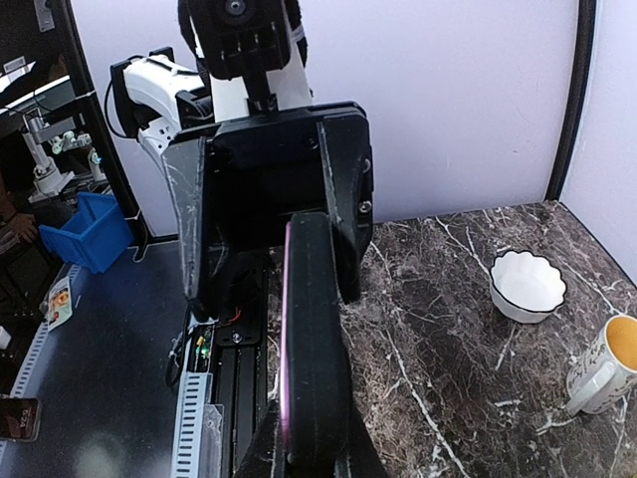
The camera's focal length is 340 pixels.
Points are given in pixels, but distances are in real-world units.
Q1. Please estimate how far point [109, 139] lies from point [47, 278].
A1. 39.0 cm

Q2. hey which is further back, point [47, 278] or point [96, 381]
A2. Point [47, 278]

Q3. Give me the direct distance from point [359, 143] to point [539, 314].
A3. 45.8 cm

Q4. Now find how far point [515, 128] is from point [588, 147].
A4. 19.5 cm

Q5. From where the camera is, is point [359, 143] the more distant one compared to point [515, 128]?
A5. No

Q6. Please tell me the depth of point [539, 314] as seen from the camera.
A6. 42.0 cm

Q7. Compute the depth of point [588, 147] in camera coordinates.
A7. 57.8 cm

